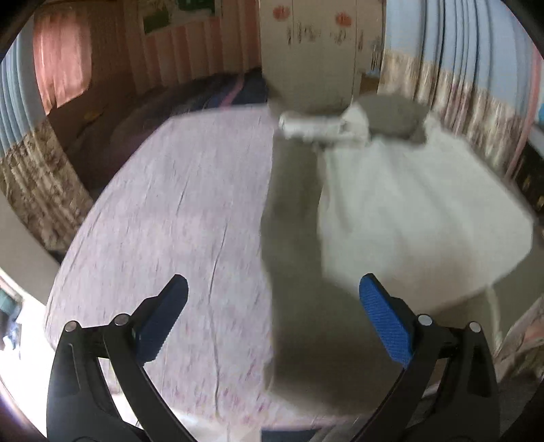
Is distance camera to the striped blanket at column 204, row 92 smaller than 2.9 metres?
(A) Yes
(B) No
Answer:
(A)
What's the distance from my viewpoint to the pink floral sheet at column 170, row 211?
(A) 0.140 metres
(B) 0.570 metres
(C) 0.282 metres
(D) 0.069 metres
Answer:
(C)
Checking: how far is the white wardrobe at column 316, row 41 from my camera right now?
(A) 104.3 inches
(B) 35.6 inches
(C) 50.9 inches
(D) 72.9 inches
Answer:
(D)
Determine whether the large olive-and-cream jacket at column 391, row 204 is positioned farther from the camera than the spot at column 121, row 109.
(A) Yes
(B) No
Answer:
(B)
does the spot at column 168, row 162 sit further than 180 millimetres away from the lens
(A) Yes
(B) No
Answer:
(A)
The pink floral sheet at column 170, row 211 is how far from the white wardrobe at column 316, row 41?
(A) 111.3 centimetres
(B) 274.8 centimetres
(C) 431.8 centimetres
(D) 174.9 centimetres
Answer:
(B)
